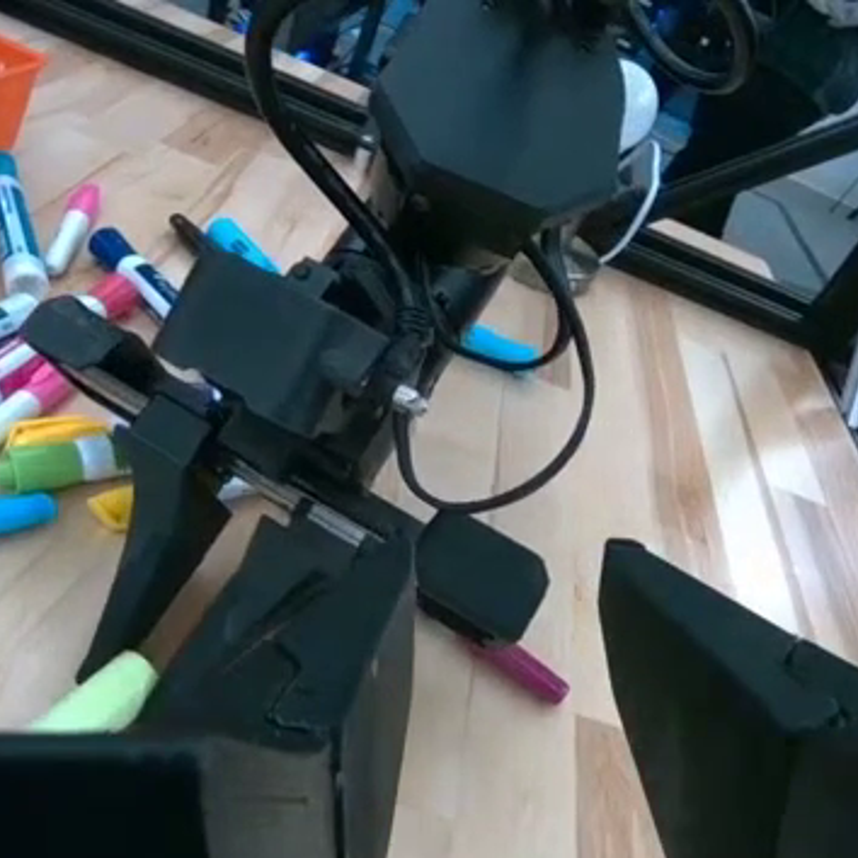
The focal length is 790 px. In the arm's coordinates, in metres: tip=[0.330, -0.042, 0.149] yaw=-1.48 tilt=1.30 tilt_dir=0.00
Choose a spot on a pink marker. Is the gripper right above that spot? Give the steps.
Pink marker: pixel (515, 667)
Where the gripper would land: below the image
Error right in the image ≈ 0.069 m
Error up in the image ≈ 0.113 m
Image right, in the arm's axes = (cos(yaw), sin(yaw)) = (cos(-1.48), sin(-1.48)) = (0.091, -0.996)
Image up, in the arm's axes = (-sin(yaw), cos(yaw)) = (0.996, 0.091)
Move = error right · image right + error up · image up = 0.069 · (0.091, -0.996) + 0.113 · (0.996, 0.091) = (0.119, -0.058) m
Goal = tip + move = (0.330, -0.042) + (0.119, -0.058) = (0.449, -0.100) m
Length of the move = √(0.119² + (-0.058)²) = 0.132 m
Lined up (within 0.02 m)? 0.132 ≥ 0.02, so no
